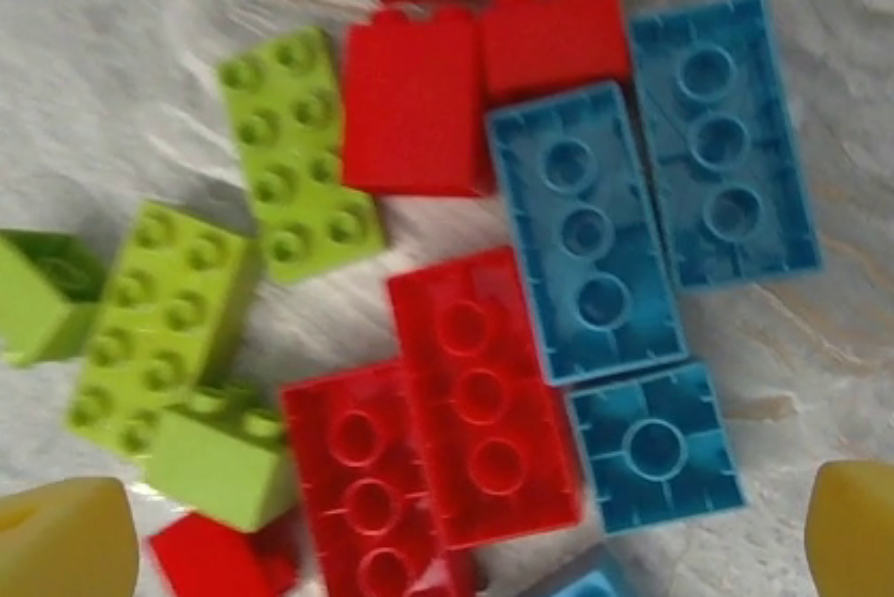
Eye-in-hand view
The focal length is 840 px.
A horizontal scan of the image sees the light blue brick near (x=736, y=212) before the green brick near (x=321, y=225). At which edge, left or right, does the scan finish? left
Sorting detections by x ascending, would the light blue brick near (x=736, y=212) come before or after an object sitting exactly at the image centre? after
